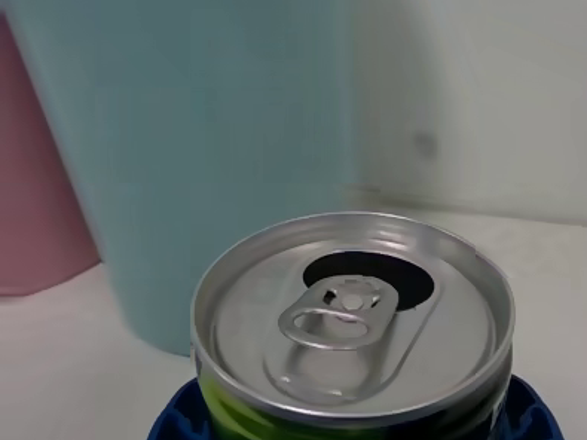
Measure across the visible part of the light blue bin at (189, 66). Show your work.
True size ≈ 12.9 cm
Edge pixels: (45, 107), (345, 102)
Size in the image = √((345 - 45)² + (107 - 102)²) = 300 px
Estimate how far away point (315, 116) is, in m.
0.259
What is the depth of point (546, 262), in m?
0.346
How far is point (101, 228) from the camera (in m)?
0.269
